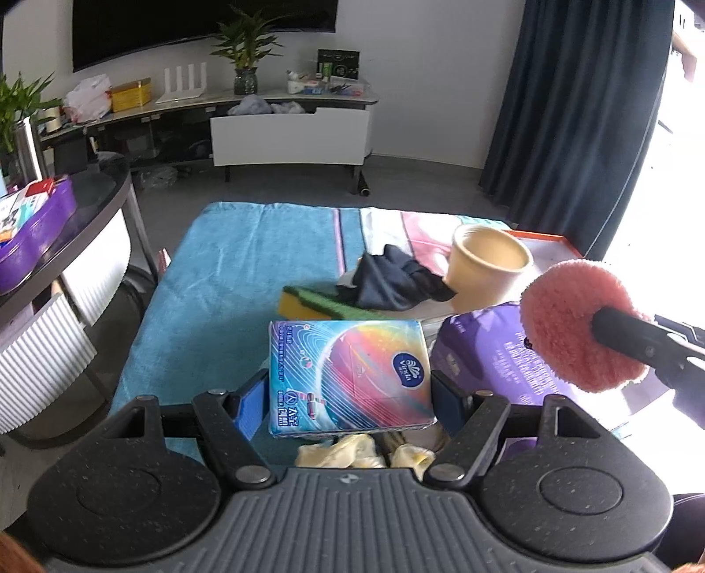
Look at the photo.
### Camera-to-small colourful tissue pack located at x=339, y=377 range?
Approximately 5.1 inches.

### How much is the width of the small colourful tissue pack located at x=339, y=377?
Approximately 2.6 inches.

### Estimate the true distance between the small colourful tissue pack located at x=339, y=377 and the beige cup located at x=471, y=273.
Approximately 8.3 inches.

